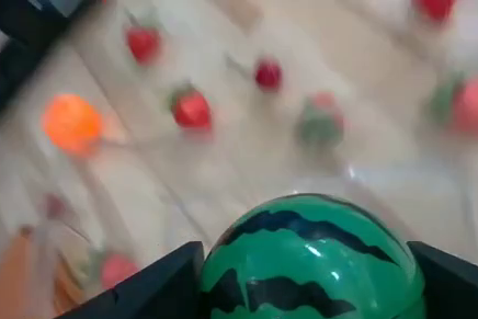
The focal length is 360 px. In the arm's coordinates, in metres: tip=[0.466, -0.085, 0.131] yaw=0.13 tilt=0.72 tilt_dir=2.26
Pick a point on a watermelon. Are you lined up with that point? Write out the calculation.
Watermelon: at (308, 296)
Where the gripper would land if lowered straight down: (315, 258)
Gap right in the picture ≈ 0.009 m
Gap up in the picture ≈ -0.010 m
Picture right, in the arm's axes = (cos(yaw), sin(yaw)) = (cos(0.13), sin(0.13)) = (0.992, 0.130)
Picture up, in the arm's axes = (-sin(yaw), cos(yaw)) = (-0.130, 0.992)
Move = gap right * picture right + gap up * picture up = 0.009 * (0.992, 0.130) + (-0.010) * (-0.130, 0.992) = (0.010, -0.009) m
New position = tip + move = (0.466, -0.085) + (0.010, -0.009) = (0.476, -0.094) m
Length of the move = sqrt(0.010^2 + (-0.009)^2) = 0.013 m
Lined up (within 0.02 m)? 0.013 < 0.02, so yes
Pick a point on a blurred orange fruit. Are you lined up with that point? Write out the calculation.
Blurred orange fruit: at (72, 121)
Where the gripper would land if lowered straight down: (315, 258)
Gap right in the picture ≈ -0.274 m
Gap up in the picture ≈ 0.142 m
Picture right, in the arm's axes = (cos(yaw), sin(yaw)) = (cos(0.13), sin(0.13)) = (0.992, 0.130)
Picture up, in the arm's axes = (-sin(yaw), cos(yaw)) = (-0.130, 0.992)
Move = gap right * picture right + gap up * picture up = -0.274 * (0.992, 0.130) + 0.142 * (-0.130, 0.992) = (-0.290, 0.105) m
New position = tip + move = (0.466, -0.085) + (-0.290, 0.105) = (0.176, 0.020) m
Length of the move = sqrt((-0.290)^2 + 0.105^2) = 0.308 m
Lined up (within 0.02 m)? 0.308 >= 0.02, so no
